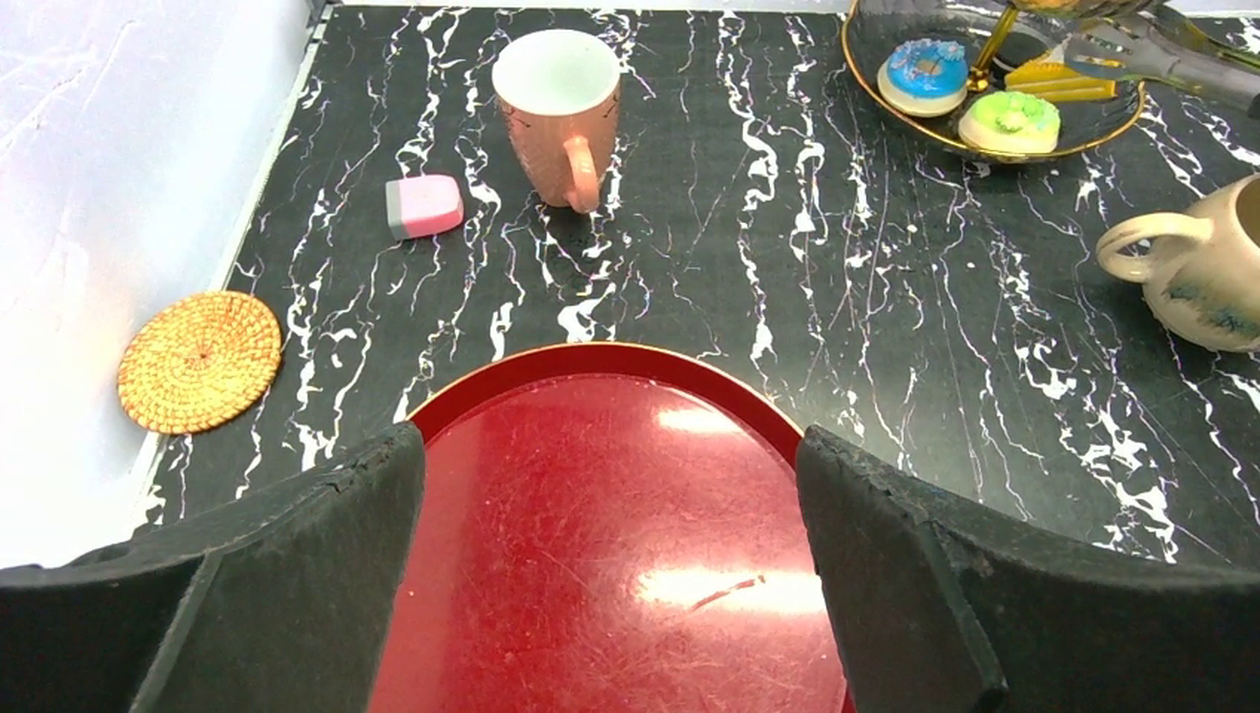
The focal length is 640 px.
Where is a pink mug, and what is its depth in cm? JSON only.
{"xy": [557, 67], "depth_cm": 41.7}
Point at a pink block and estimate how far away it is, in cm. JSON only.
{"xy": [422, 199], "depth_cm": 46.7}
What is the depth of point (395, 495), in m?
0.128
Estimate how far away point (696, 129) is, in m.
0.525
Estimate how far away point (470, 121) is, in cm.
53.3
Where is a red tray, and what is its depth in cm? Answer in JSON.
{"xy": [609, 590], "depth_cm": 35.8}
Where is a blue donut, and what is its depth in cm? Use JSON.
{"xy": [929, 60], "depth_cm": 51.2}
